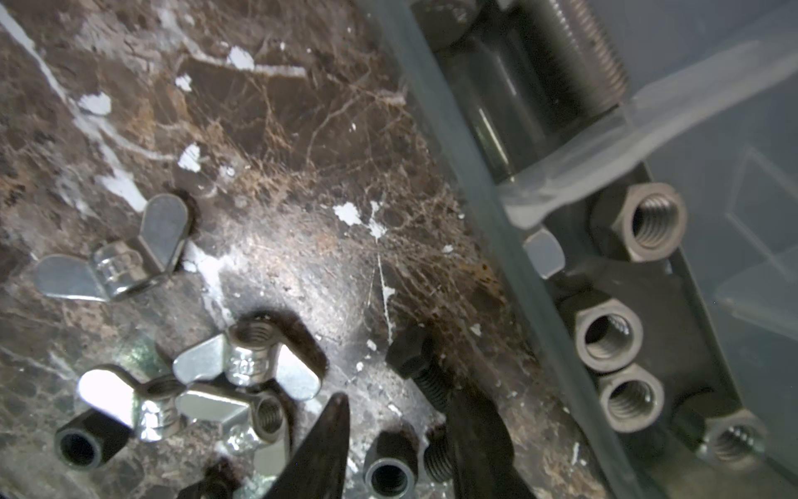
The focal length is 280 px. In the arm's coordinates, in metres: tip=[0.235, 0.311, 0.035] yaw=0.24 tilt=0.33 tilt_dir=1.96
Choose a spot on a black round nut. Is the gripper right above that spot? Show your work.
Black round nut: pixel (389, 471)
Going straight down, the gripper lands at: (398, 365)
Gap right in the image ~ -0.004 m
Gap up in the image ~ -0.042 m
Image right, in the arm's axes = (cos(yaw), sin(yaw)) = (cos(0.24), sin(0.24)) = (0.971, 0.238)
Image up, in the arm's axes = (-sin(yaw), cos(yaw)) = (-0.238, 0.971)
Move = gap right * image right + gap up * image up = -0.004 * (0.971, 0.238) + (-0.042) * (-0.238, 0.971) = (0.006, -0.042) m
Goal = tip + move = (0.235, 0.311) + (0.006, -0.042) = (0.241, 0.269) m
Length of the move = sqrt(0.006**2 + (-0.042)**2) = 0.042 m
Lined up (within 0.02 m)? 0.042 >= 0.02, so no
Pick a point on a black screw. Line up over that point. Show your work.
Black screw: pixel (421, 371)
Going straight down, the gripper lands at: (398, 365)
Gap right in the image ~ 0.009 m
Gap up in the image ~ 0.006 m, ignoring height (the point only appears below the landing spot because of the viewpoint)
Image right, in the arm's axes = (cos(yaw), sin(yaw)) = (cos(0.24), sin(0.24)) = (0.971, 0.238)
Image up, in the arm's axes = (-sin(yaw), cos(yaw)) = (-0.238, 0.971)
Move = gap right * image right + gap up * image up = 0.009 * (0.971, 0.238) + 0.006 * (-0.238, 0.971) = (0.007, 0.008) m
Goal = tip + move = (0.235, 0.311) + (0.007, 0.008) = (0.242, 0.319) m
Length of the move = sqrt(0.007**2 + 0.008**2) = 0.011 m
Lined up before the move (within 0.02 m)? 0.011 < 0.02, so yes
